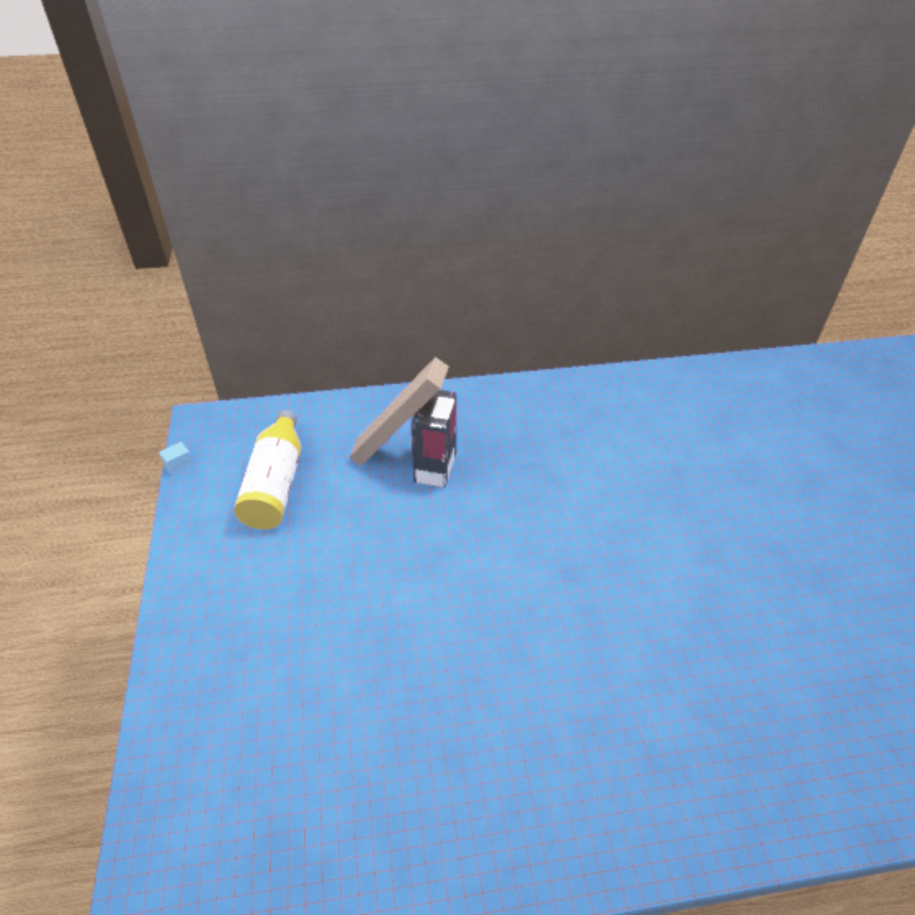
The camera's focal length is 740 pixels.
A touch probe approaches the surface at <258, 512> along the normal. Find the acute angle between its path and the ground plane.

0 deg.

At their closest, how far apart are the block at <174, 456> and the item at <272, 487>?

10 centimeters.

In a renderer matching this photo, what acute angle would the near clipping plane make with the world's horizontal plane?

44 deg.

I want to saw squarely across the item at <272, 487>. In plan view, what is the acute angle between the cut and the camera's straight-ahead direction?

87 deg.

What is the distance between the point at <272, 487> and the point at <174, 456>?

18 centimeters.

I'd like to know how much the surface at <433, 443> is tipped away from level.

90 deg.

